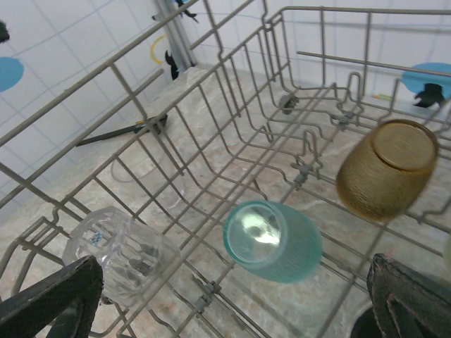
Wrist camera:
Q: To get the amber cup located at (x=387, y=169) more centred, should the arm rotate the camera a bit right?
1) no
2) yes
A: 2
Q: In a mirrored, selfie-style preview of this shot, which way from the teal cup located at (x=275, y=239) is the amber cup located at (x=387, y=169): right or left?
1) left
2) right
A: 1
